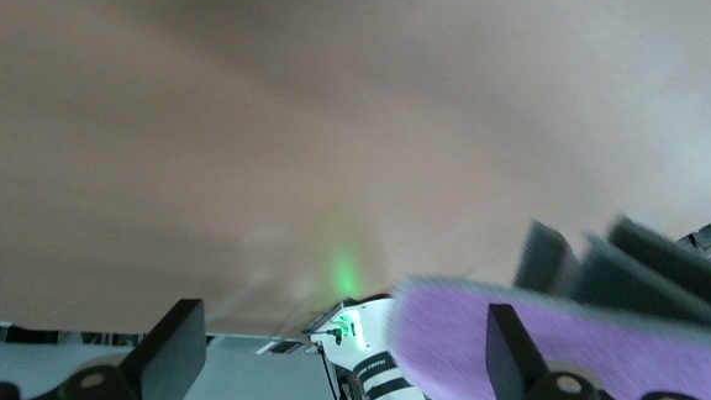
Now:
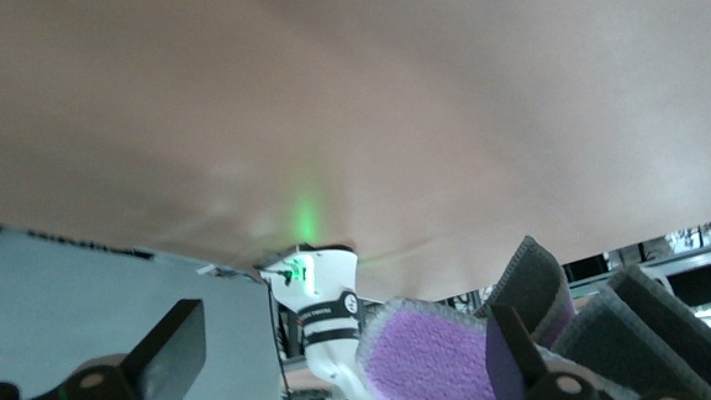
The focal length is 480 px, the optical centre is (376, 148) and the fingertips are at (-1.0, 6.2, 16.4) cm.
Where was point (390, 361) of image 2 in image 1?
[417, 339]
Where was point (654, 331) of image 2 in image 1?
[650, 269]
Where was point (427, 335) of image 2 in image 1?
[443, 309]
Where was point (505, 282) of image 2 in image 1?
[521, 266]
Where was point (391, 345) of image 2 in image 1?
[414, 324]
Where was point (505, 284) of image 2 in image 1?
[521, 268]
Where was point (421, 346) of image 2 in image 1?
[440, 320]
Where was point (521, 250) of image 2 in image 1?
[530, 234]
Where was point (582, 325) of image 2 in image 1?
[582, 276]
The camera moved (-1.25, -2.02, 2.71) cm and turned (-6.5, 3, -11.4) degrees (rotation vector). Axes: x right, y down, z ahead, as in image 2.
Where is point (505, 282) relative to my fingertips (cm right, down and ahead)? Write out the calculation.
Same point in image 1: (521, 266)
Lens distortion: small
With the camera's turn undone = (521, 266) rotated by (6.5, -3, 11.4) degrees = (471, 231)
Disparity in y = 231 - 282 = -51 px
Pixels from centre = 231 - 148 = 83 px
Depth = (focal length * move down - pixels from centre * move ahead) / disparity = (480 * (-2.02) - 83 * 2.71) / (-51) = (-969.6 - 224.93) / (-51) = -1194.53 / (-51) = 23.4 cm
Right of the camera = (x - centre x) * depth / focal length = (505 - 376) * 23.4 / 480 = 6.3 cm
Down from the camera = (y - centre y) * depth / focal length = (282 - 148) * 23.4 / 480 = 6.5 cm
Offset = (right, down, depth) - fingertips = (6.3, 6.5, 23.4) - (-1.0, 6.2, 16.4) = (7.3, 0.3, 7.0) cm
Between the fingers? no
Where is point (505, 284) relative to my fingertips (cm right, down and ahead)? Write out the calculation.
Same point in image 1: (521, 268)
Lens distortion: small
With the camera's turn undone = (521, 268) rotated by (6.5, -3, 11.4) degrees = (471, 233)
Disparity in y = 233 - 284 = -51 px
Pixels from centre = 233 - 148 = 85 px
Depth = (focal length * move down - pixels from centre * move ahead) / disparity = (480 * (-2.02) - 85 * 2.71) / (-51) = (-969.6 - 230.35) / (-51) = -1199.95 / (-51) = 23.5 cm
Right of the camera = (x - centre x) * depth / focal length = (505 - 376) * 23.5 / 480 = 6.3 cm
Down from the camera = (y - centre y) * depth / focal length = (284 - 148) * 23.5 / 480 = 6.7 cm
Offset = (right, down, depth) - fingertips = (6.3, 6.7, 23.5) - (-1.0, 6.2, 16.4) = (7.3, 0.5, 7.1) cm
Between the fingers? no
